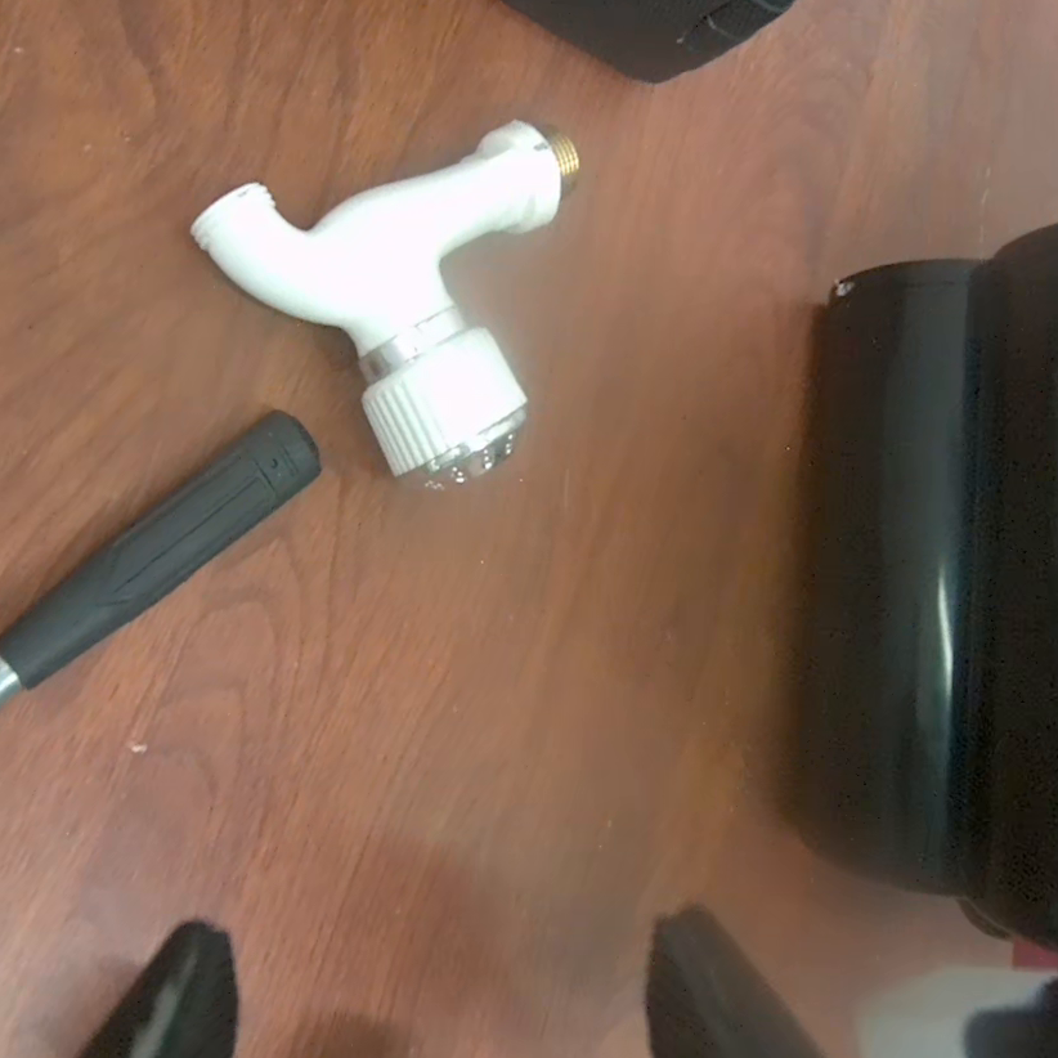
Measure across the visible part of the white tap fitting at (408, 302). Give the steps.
Physical size ≈ 7.1 cm
Edges: (382, 186), (450, 483)
Apparent size = sqrt((450 - 382)^2 + (483 - 186)^2) = 305 px
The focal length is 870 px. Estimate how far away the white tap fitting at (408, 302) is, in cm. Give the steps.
Distance from the camera = focal length * physical size / apparent size = 870 * 7.1 / 305 = 20.3 cm
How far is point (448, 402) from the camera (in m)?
0.20
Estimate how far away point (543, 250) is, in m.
0.27
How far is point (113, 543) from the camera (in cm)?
18.6
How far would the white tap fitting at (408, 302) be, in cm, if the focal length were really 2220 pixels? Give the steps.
Distance from the camera = focal length * physical size / apparent size = 2220 * 7.1 / 305 = 51.7 cm
